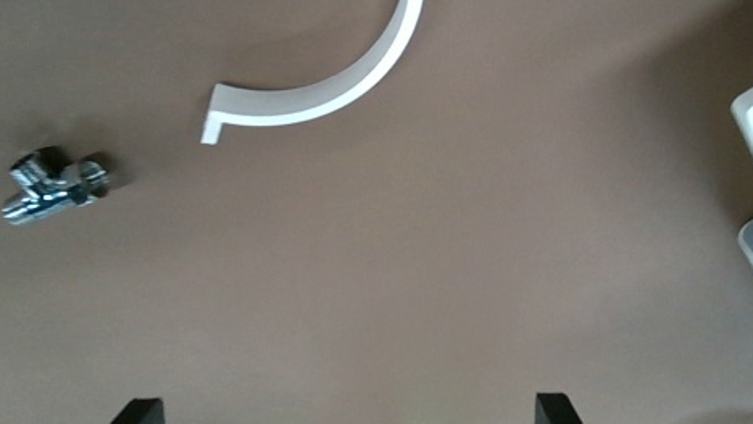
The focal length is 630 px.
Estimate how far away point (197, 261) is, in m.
0.411
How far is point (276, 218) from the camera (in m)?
0.396
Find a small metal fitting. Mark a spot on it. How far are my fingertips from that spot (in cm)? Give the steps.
Where the fingertips would meet: at (354, 409), depth ~ 16.4 cm
Small metal fitting: at (57, 182), depth ~ 35.0 cm
Forward = object depth - fingertip depth = 35.0 - 16.4 = 18.6 cm
Right of the fingertips ~ -17.9 cm
Down from the fingertips ~ -5.7 cm
Total distance = sqrt(forward**2 + right**2 + down**2) = sqrt(18.6**2 + (-17.9)**2 + (-5.7)**2) = 26.4 cm
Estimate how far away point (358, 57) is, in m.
0.336
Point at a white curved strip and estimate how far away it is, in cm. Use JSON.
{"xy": [232, 105], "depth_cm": 33.0}
